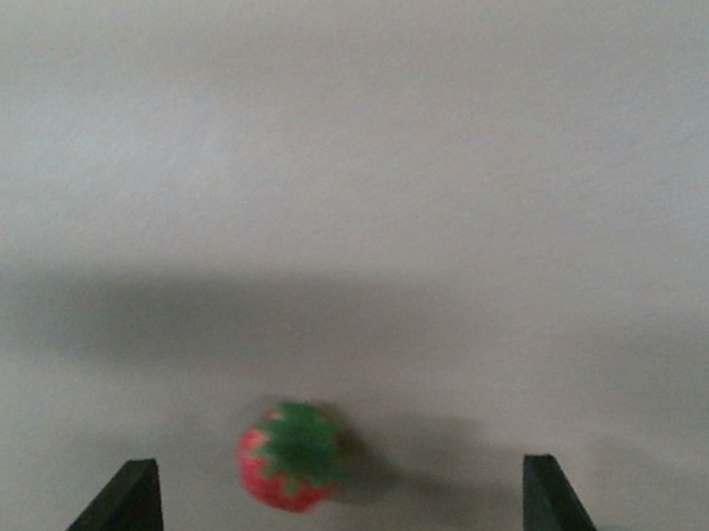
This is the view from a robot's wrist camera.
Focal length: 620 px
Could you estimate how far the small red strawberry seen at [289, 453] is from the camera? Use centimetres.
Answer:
It's roughly 19.1 centimetres from the lens.
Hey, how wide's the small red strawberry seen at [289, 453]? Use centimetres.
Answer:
My estimate is 3.3 centimetres.
